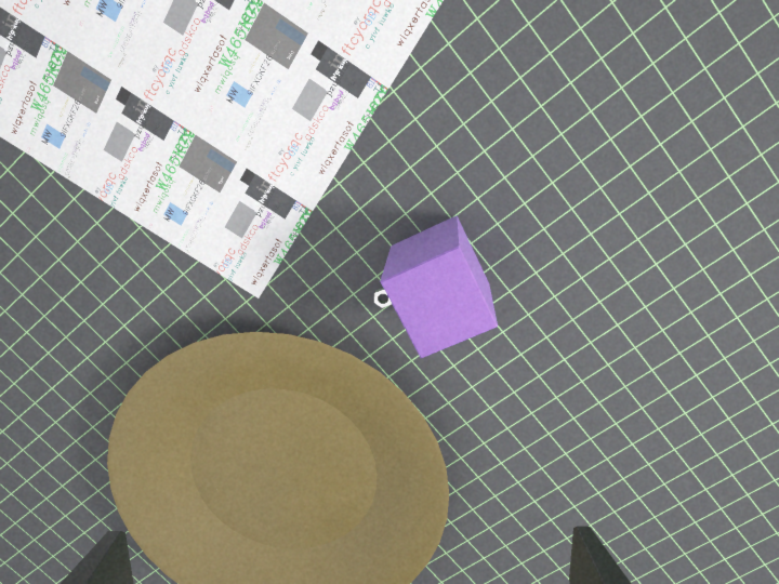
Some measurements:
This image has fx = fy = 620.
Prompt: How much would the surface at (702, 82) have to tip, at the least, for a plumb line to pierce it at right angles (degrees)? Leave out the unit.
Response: 0

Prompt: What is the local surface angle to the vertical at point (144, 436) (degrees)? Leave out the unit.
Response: 65

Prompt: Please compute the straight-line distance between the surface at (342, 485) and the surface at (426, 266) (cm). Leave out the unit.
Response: 18

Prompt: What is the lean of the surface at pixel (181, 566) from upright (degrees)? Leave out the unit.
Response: 65

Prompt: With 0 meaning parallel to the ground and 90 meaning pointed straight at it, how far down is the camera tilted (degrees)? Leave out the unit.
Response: 70

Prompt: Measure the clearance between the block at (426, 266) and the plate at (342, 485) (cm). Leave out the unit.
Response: 4

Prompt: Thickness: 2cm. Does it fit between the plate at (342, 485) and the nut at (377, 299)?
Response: yes

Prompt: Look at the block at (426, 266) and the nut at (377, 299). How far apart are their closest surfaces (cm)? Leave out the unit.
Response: 1

